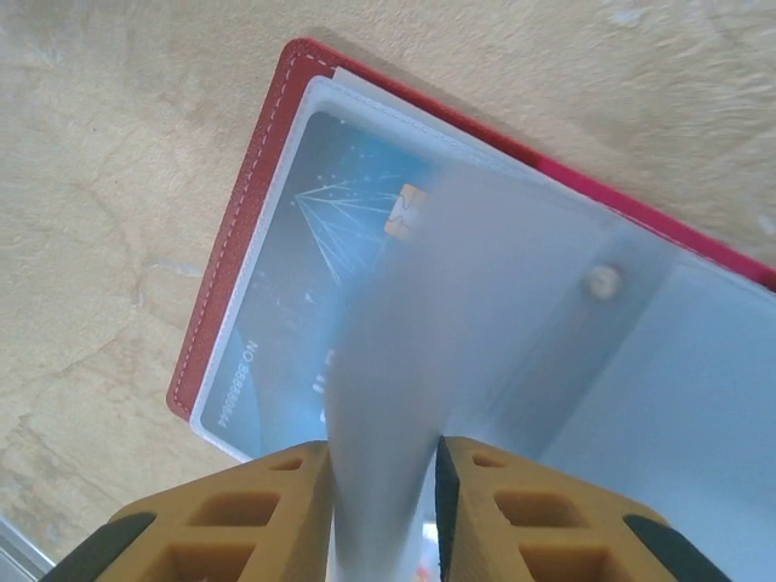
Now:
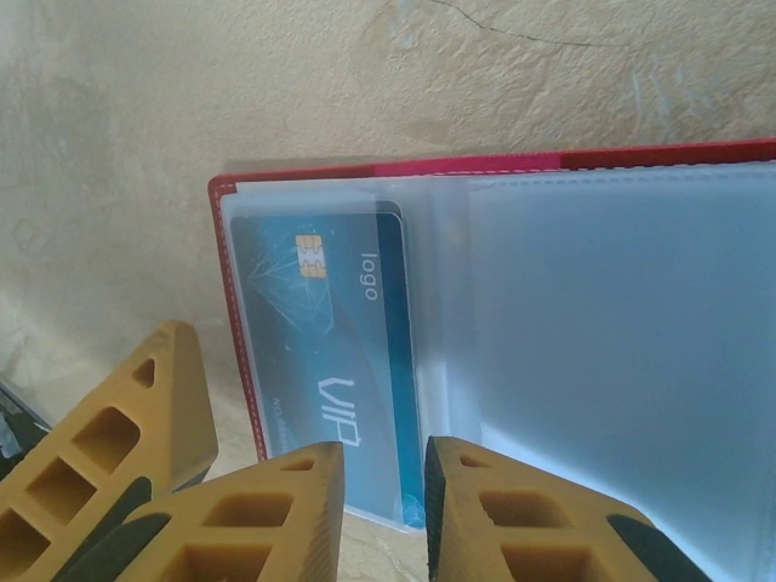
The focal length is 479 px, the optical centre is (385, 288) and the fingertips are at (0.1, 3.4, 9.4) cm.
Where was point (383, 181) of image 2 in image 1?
[549, 182]
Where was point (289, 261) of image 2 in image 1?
[376, 205]
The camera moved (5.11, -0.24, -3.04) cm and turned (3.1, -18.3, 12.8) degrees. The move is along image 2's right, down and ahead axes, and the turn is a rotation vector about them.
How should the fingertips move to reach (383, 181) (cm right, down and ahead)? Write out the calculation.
Same point in image 1: (549, 182)
Lens distortion: small
Without the rotation = (549, 182) rotated by (-3.1, 18.3, -12.8) degrees = (711, 135)
Disparity in x = 711 − 383 = 328 px
Pixels from centre = 711 − 385 = 326 px
Depth = (focal length × move right − pixels from centre × move ahead) ÷ disparity = (479 × 5.11 − 326 × (-3.04)) ÷ 328 = (2447.69 − (-991.04)) ÷ 328 = 3438.73 ÷ 328 = 10.5 cm
Right of the camera = (x − centre x) × depth ÷ focal length = (383 − 385) × 10.5 ÷ 479 = 0.0 cm
Down from the camera = (y − centre y) × depth ÷ focal length = (181 − 288) × 10.5 ÷ 479 = -2.3 cm
From the fingertips = (right, down, depth) − fingertips = (0.0, -2.3, 10.5) − (0.1, 3.4, 9.4) = (-0.1, -5.7, 1.1) cm
Would closing now pinch that exact spot? no
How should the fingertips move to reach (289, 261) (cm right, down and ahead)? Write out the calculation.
Same point in image 1: (376, 205)
Lens distortion: small
Without the rotation = (376, 205) rotated by (-3.1, 18.3, -12.8) degrees = (515, 215)
Disparity in x = 515 − 289 = 226 px
Pixels from centre = 515 − 385 = 130 px
Depth = (focal length × move right − pixels from centre × move ahead) ÷ disparity = (479 × 5.11 − 130 × (-3.04)) ÷ 226 = (2447.69 − (-395.2)) ÷ 226 = 2842.89 ÷ 226 = 12.6 cm
Right of the camera = (x − centre x) × depth ÷ focal length = (289 − 385) × 12.6 ÷ 479 = -2.5 cm
Down from the camera = (y − centre y) × depth ÷ focal length = (261 − 288) × 12.6 ÷ 479 = -0.7 cm
From the fingertips = (right, down, depth) − fingertips = (-2.5, -0.7, 12.6) − (0.1, 3.4, 9.4) = (-2.6, -4.1, 3.2) cm
Would closing now pinch that exact spot? no
